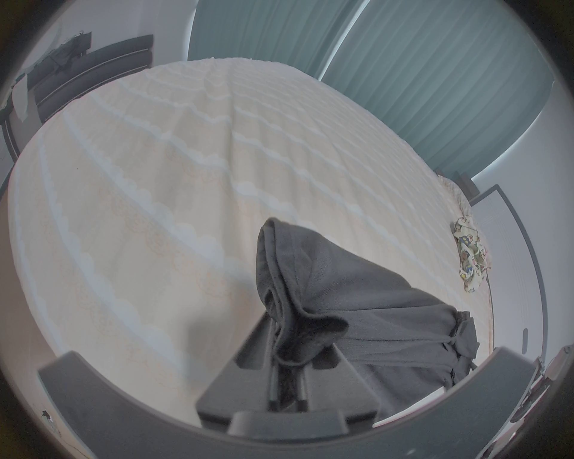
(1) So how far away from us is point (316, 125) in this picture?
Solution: 0.301 m
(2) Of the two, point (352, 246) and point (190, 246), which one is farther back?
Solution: point (352, 246)
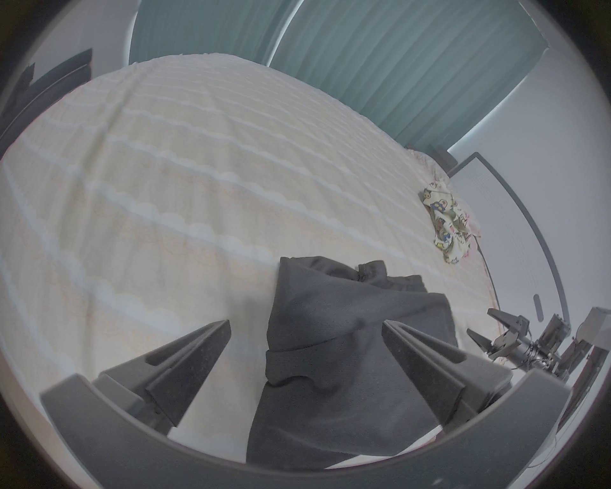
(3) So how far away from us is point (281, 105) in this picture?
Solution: 0.355 m
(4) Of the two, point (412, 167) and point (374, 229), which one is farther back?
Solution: point (412, 167)
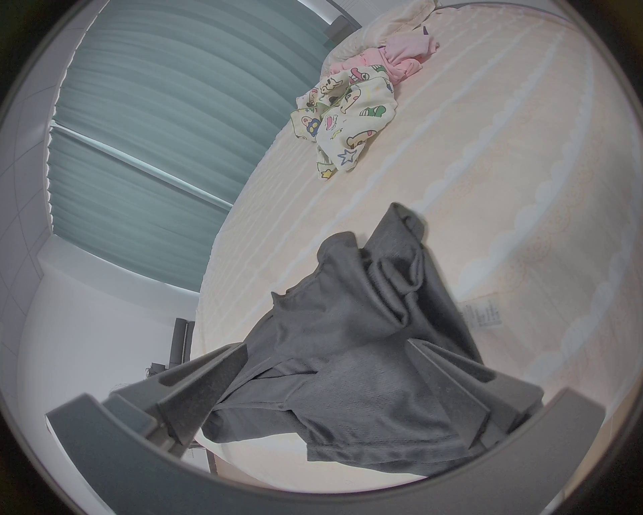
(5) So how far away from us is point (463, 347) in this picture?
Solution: 0.080 m
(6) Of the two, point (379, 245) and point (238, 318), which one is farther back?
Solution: point (238, 318)
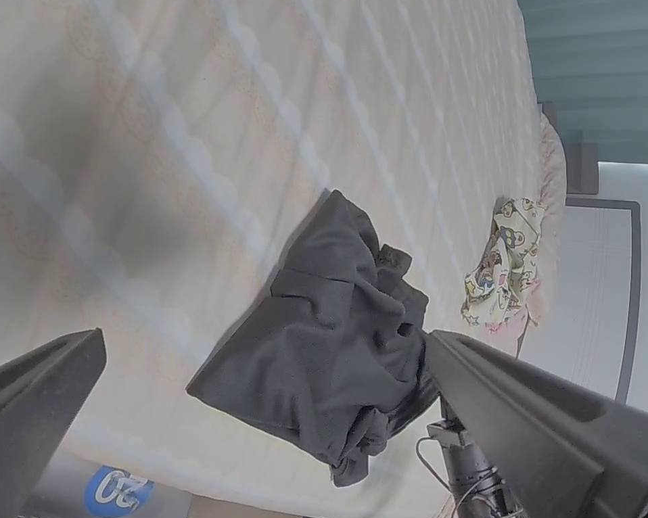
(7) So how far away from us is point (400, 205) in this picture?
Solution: 0.380 m
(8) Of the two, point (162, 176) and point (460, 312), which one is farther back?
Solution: point (460, 312)
